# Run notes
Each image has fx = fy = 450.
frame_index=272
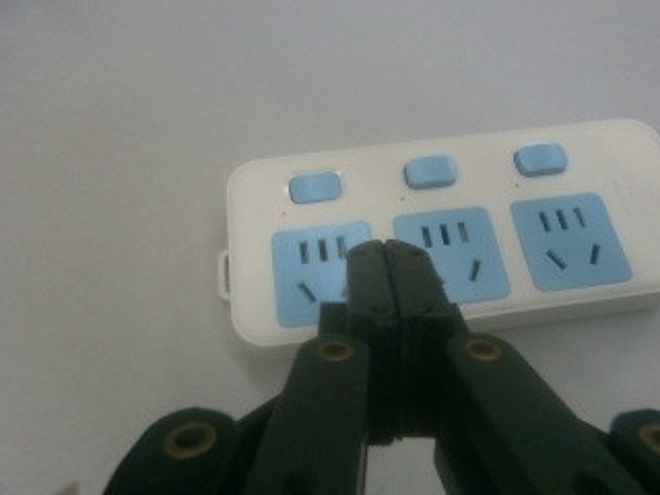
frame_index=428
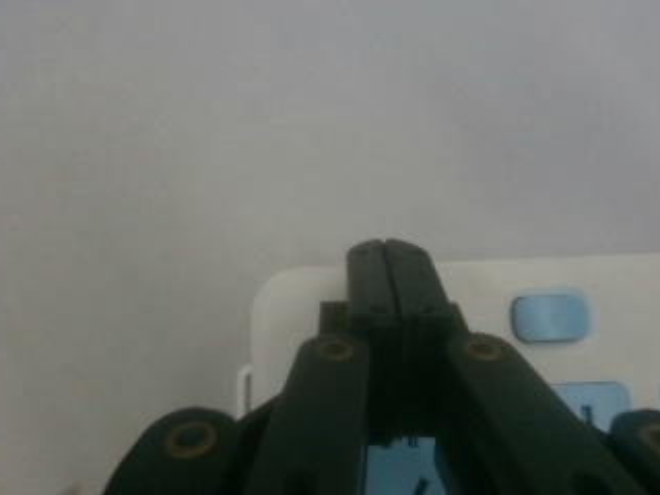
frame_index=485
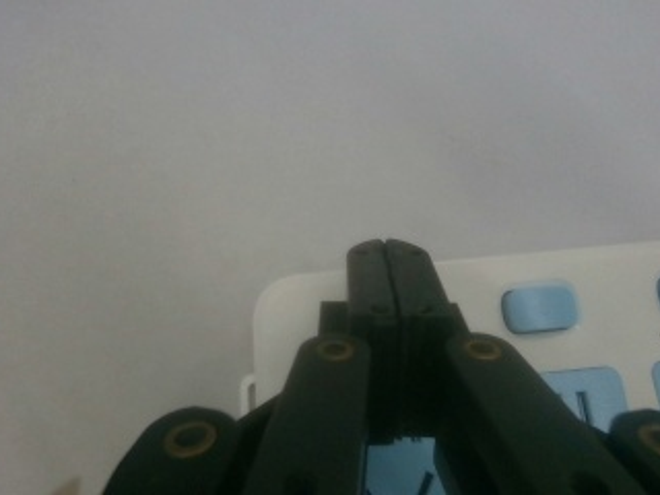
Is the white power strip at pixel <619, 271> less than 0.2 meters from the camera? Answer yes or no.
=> Yes
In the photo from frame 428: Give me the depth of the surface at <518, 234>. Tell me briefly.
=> 0.146 meters from the camera.
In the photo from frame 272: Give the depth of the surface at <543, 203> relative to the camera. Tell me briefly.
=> 0.157 meters from the camera.
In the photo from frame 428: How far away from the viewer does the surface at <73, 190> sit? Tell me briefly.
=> I'd say 0.154 meters.
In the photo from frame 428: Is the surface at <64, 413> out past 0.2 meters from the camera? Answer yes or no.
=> No
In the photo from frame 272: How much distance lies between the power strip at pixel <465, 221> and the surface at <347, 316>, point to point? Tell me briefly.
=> I'd say 0.087 meters.
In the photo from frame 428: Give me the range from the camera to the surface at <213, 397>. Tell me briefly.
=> It's 0.138 meters away.
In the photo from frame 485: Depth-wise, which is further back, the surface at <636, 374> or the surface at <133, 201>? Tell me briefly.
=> Farther: the surface at <133, 201>
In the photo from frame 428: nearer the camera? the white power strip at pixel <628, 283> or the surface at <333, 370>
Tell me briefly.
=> The surface at <333, 370>, I think.
